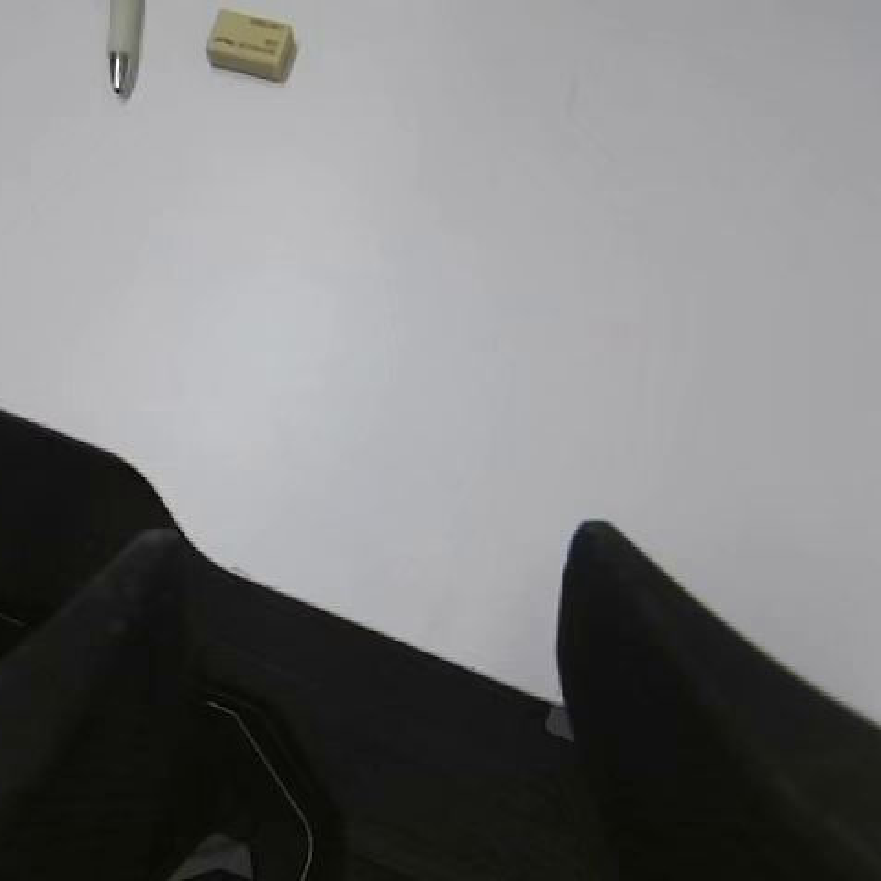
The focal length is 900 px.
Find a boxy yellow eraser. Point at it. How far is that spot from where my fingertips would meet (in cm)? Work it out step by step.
Where the fingertips would meet: pixel (378, 595), depth ≈ 12.1 cm
Boxy yellow eraser: pixel (246, 44), depth ≈ 37.6 cm
Ahead = object depth − fingertip depth = 37.6 − 12.1 = 25.5 cm
Right of the fingertips ≈ -5.7 cm
Down from the fingertips ≈ -17.6 cm
Distance = √(ahead² + right² + down²) = √(25.5² + (-5.7)² + (-17.6)²) = 31.5 cm
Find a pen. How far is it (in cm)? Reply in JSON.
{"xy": [123, 41], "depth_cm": 37.9}
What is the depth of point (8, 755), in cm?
7.1
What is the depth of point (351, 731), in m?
0.991
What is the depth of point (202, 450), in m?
0.335
